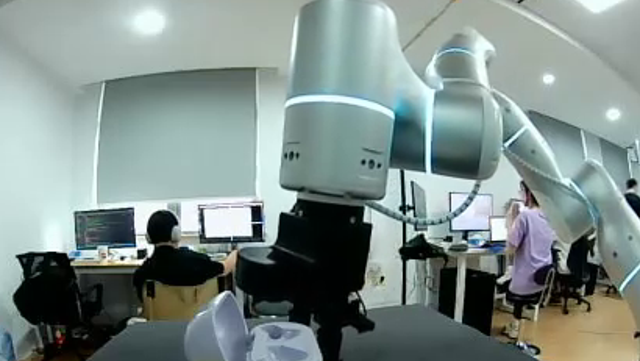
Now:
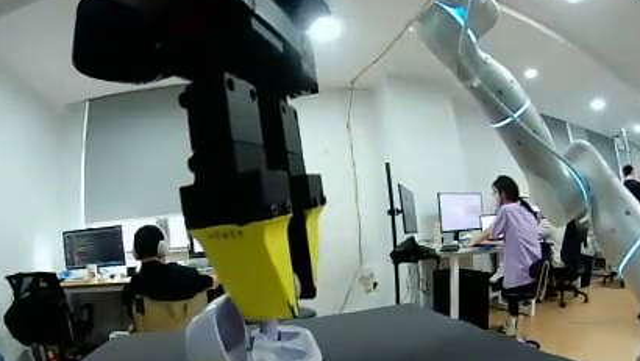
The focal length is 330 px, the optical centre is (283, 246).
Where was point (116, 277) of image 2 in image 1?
[126, 259]
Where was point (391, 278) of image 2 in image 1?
[398, 274]
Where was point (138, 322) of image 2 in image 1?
[147, 306]
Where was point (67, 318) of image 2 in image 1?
[77, 298]
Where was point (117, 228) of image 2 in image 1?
[130, 211]
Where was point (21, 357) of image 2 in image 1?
[27, 334]
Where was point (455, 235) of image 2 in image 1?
[464, 234]
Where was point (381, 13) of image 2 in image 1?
[403, 10]
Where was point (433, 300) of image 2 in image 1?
[438, 298]
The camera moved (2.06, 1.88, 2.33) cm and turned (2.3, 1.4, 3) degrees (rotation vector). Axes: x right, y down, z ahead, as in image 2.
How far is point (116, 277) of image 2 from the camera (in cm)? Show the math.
Same point in image 1: (126, 259)
Lens distortion: too large to triangulate
Depth by eye ≈ 230.1 cm
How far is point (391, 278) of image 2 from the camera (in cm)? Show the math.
Same point in image 1: (398, 274)
Lens distortion: small
Corrected for the turn = (398, 274) rotated by (-2.3, -1.4, -3) degrees = (391, 281)
Shift in y = 281 − 278 = 3 px, too small to triangulate
Depth by eye ≈ 306.1 cm
